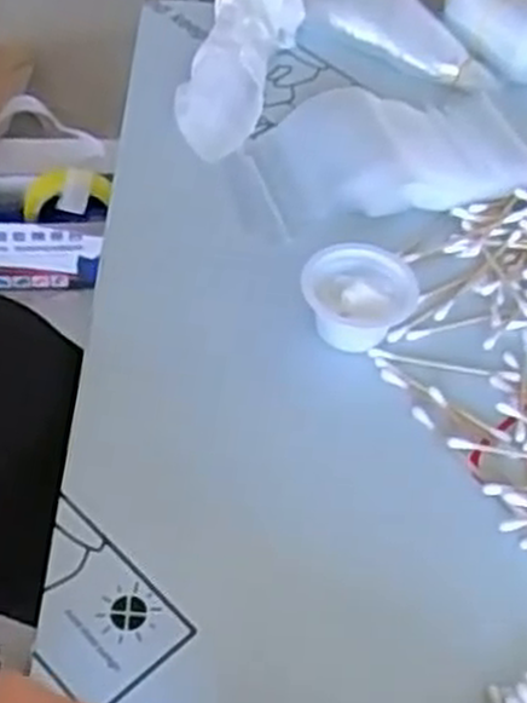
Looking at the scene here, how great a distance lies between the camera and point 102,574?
14.89 inches

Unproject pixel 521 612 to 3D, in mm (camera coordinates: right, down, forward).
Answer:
(103, 104, 380)

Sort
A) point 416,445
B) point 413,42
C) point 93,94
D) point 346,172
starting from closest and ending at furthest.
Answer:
point 416,445, point 346,172, point 413,42, point 93,94

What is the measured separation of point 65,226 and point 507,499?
2.366ft

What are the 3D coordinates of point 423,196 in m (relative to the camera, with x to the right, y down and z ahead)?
(0.084, -0.081, 0.507)

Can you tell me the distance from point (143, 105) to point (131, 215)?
0.342 ft

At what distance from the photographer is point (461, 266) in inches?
19.56

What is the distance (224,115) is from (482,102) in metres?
0.150

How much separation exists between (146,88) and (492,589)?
1.267 ft

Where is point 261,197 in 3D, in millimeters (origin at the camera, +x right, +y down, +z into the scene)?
(-1, -83, 523)

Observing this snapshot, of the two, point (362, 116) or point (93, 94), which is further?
point (93, 94)

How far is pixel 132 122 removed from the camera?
599 millimetres

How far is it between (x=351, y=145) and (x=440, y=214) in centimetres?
6.2

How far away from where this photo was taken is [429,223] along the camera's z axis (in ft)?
1.670

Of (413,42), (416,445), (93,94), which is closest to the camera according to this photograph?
(416,445)

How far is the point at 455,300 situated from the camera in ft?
1.572

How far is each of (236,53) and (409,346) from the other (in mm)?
214

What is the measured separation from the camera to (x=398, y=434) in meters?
0.431

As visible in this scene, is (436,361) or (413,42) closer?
(436,361)

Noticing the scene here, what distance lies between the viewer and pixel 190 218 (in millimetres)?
525

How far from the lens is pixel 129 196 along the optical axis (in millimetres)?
549

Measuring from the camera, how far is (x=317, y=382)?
45.2cm
